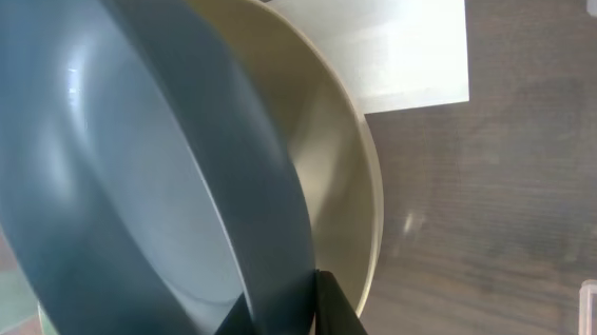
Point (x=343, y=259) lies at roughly 18.4 cm from the camera.
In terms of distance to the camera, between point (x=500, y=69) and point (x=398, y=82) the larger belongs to point (x=398, y=82).
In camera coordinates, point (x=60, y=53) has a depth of 13.6 cm.
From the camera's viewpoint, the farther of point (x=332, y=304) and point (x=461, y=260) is point (x=461, y=260).
